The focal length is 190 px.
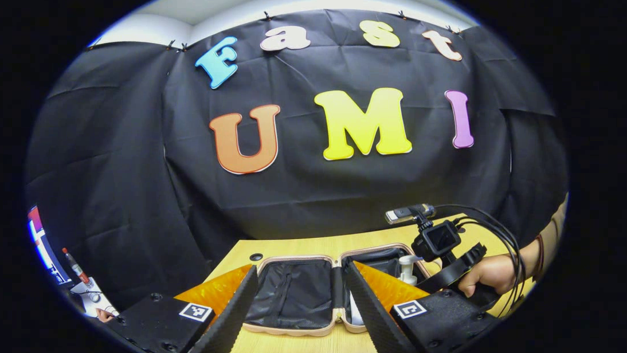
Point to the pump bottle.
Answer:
(408, 267)

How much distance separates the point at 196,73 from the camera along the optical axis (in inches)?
22.36

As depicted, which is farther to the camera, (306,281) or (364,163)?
(364,163)

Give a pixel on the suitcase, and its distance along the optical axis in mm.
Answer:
(289, 325), 236 mm

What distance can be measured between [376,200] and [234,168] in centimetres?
54.4

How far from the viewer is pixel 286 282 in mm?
371

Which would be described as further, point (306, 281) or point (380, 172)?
point (380, 172)

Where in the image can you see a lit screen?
[44, 249]

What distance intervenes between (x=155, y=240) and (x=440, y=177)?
3.772 feet

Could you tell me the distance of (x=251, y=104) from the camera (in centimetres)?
60.0

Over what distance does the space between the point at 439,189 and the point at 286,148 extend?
618 millimetres

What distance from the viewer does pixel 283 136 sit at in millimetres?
616

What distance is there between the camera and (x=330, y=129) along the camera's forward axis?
596 millimetres

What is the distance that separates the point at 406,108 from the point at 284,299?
0.75 meters

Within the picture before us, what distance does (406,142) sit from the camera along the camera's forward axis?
576 millimetres

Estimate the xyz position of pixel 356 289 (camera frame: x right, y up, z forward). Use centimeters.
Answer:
(3.3, -9.3, 10.6)

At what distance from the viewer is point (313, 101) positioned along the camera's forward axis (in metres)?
0.59

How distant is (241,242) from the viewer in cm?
66.2

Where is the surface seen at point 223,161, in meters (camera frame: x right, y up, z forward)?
(-0.346, 0.071, 0.637)
